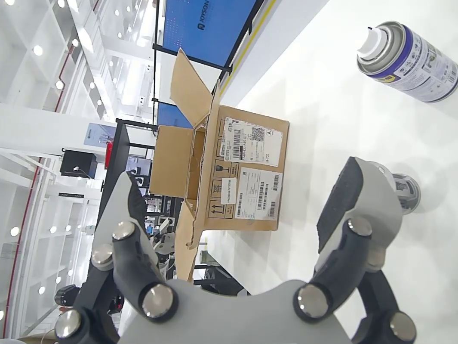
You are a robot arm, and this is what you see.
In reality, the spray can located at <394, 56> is 4.6 cm wide.
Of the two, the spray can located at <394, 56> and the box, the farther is the box.
